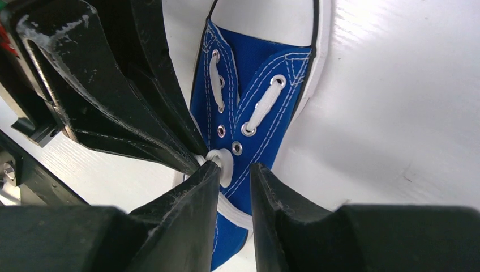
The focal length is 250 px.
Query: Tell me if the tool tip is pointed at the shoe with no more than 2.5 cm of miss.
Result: no
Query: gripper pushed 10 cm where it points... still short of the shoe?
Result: no
